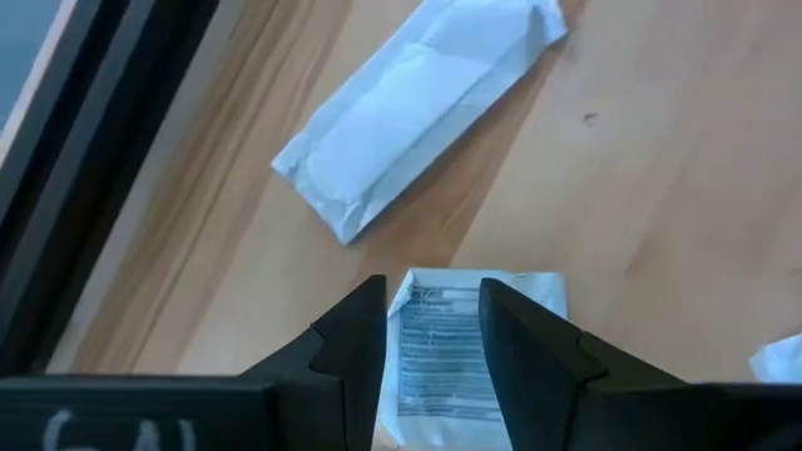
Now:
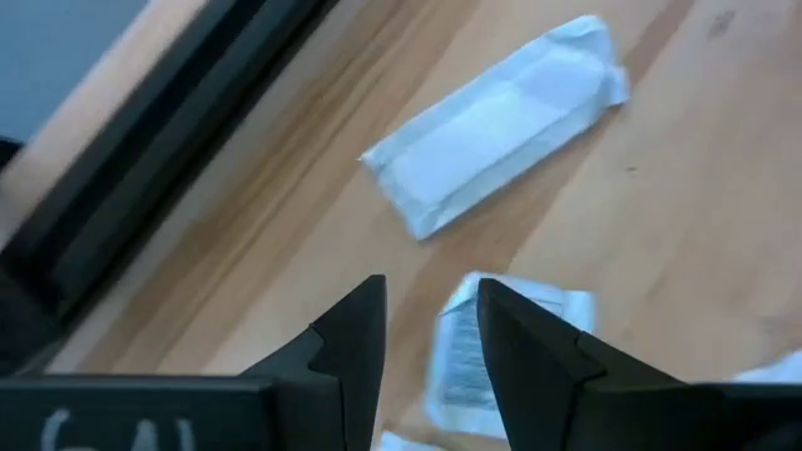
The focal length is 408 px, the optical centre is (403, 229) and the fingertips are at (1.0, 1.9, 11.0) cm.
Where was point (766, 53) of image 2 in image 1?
out of view
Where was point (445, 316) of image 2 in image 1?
[390, 321]
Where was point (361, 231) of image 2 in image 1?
[286, 242]
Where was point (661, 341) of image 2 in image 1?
[653, 320]
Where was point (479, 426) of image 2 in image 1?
[443, 436]
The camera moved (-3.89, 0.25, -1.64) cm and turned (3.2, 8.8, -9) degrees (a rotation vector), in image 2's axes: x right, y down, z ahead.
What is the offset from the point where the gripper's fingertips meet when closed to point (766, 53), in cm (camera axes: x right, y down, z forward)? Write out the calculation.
In image 1: out of view, so can't triangulate
Depth ≈ 13.8 cm
Right of the camera = (x − centre x) × depth ÷ focal length = (766 − 403) × 13.8 ÷ 408 = 12.3 cm
Down from the camera = (y − centre y) × depth ÷ focal length = (53 − 229) × 13.8 ÷ 408 = -6.0 cm
From the fingertips = (right, down, depth) − fingertips = (12.3, -6.0, 13.8) − (1.0, 1.9, 11.0) = (11.3, -7.9, 2.8) cm
Between the fingers? no
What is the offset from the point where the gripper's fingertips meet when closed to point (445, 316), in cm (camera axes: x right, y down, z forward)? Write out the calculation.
In image 1: (390, 321)
Lens distortion: small
Corrected for the turn = (390, 321) rotated by (-3.2, -8.8, 9) degrees = (309, 339)
Parallax in x = 309 − 445 = -136 px
Pixels from centre = 309 − 403 = -94 px
Depth = (focal length × move right − pixels from centre × move ahead) ÷ parallax = (408 × (-3.89) − (-94) × (-1.64)) ÷ (-136) = (-1587.12 − 154.16) ÷ (-136) = -1741.28 ÷ (-136) = 12.8 cm
Right of the camera = (x − centre x) × depth ÷ focal length = (445 − 403) × 12.8 ÷ 408 = 1.3 cm
Down from the camera = (y − centre y) × depth ÷ focal length = (316 − 229) × 12.8 ÷ 408 = 2.7 cm
From the fingertips = (right, down, depth) − fingertips = (1.3, 2.7, 12.8) − (1.0, 1.9, 11.0) = (0.3, 0.8, 1.8) cm
Between the fingers? maybe
